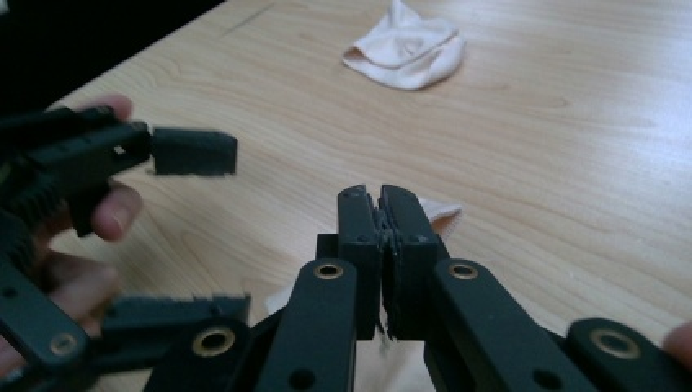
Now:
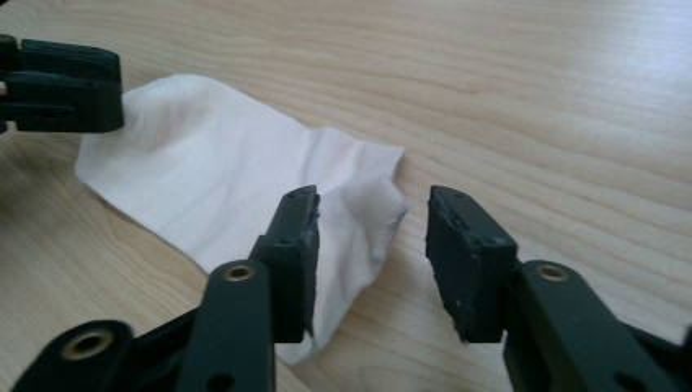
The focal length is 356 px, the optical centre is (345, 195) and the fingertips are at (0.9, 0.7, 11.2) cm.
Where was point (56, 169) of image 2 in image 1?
[186, 239]
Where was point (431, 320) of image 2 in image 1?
out of view
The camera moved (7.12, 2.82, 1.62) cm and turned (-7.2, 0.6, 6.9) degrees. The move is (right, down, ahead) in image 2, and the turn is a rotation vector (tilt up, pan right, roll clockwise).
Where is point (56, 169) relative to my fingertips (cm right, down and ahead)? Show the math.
Match in image 1: (186, 239)
Lens distortion: small
Corrected for the turn = (186, 239) rotated by (7.2, -0.6, -6.9) degrees = (187, 213)
Parallax in x = 187 - 56 = 131 px
Pixels from centre = 187 - 345 = -158 px
Depth = (focal length * move right - pixels from centre * move ahead) / parallax = (356 * 7.12 - (-158) * 1.62) / 131 = (2534.72 - (-255.96)) / 131 = 2790.68 / 131 = 21.3 cm
Right of the camera: about -17.5 cm
Down from the camera: about -1.6 cm
From the fingertips = (right, down, depth) - fingertips = (-17.5, -1.6, 21.3) - (0.9, 0.7, 11.2) = (-18.4, -2.3, 10.1) cm
Would the fingertips close on that exact spot? no
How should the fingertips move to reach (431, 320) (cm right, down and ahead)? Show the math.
Match in image 1: out of view, so can't triangulate
Depth: about 12.0 cm
Right of the camera = (x - centre x) * depth / focal length = (431 - 345) * 12.0 / 356 = 2.9 cm
Down from the camera = (y - centre y) * depth / focal length = (320 - 195) * 12.0 / 356 = 4.2 cm
From the fingertips = (right, down, depth) - fingertips = (2.9, 4.2, 12.0) - (0.9, 0.7, 11.2) = (2.0, 3.5, 0.8) cm
Would the fingertips close on that exact spot? no
